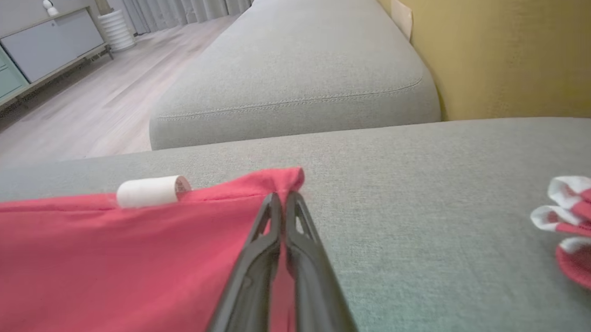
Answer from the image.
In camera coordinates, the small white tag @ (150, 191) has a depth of 10 cm.
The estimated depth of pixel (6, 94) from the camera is 164 cm.
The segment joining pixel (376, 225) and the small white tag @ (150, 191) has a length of 14 cm.
